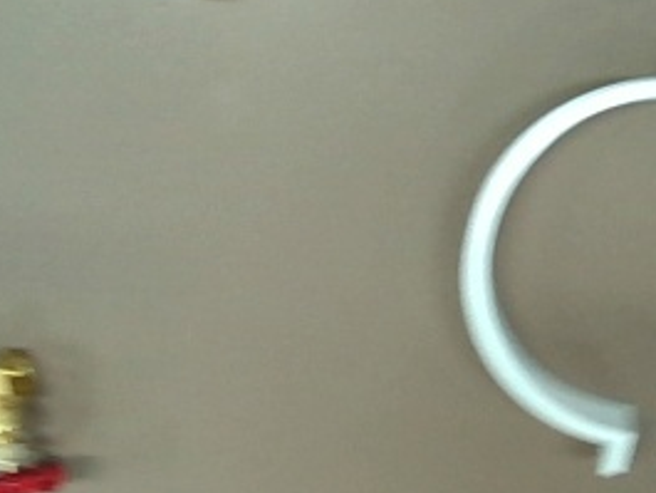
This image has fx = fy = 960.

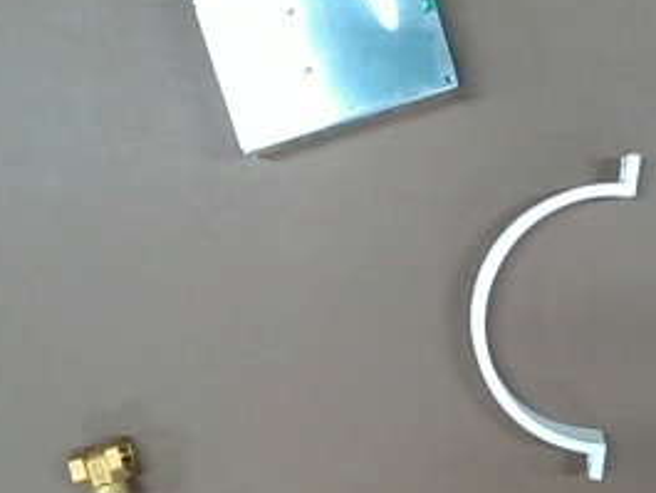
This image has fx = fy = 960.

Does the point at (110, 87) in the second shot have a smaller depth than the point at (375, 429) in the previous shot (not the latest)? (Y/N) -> N
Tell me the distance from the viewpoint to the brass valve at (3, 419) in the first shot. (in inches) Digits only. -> 19.2
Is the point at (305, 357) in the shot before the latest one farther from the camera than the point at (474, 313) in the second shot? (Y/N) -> N
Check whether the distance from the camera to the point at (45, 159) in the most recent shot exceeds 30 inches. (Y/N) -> N
